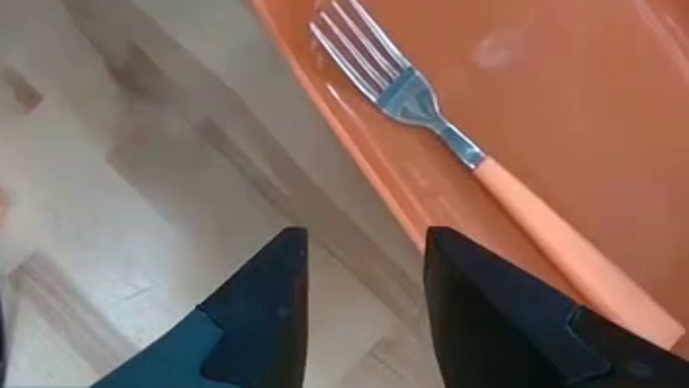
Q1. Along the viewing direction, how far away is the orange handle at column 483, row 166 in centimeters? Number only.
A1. 27.2

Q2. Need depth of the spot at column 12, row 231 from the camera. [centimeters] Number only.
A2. 26.0

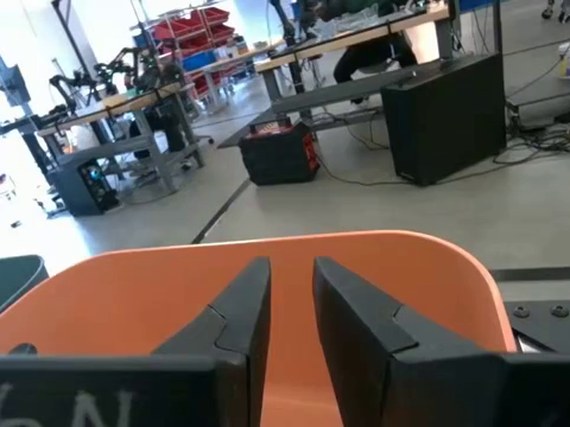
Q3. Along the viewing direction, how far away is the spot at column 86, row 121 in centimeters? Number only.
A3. 287.9

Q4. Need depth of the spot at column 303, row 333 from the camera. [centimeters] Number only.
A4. 22.8

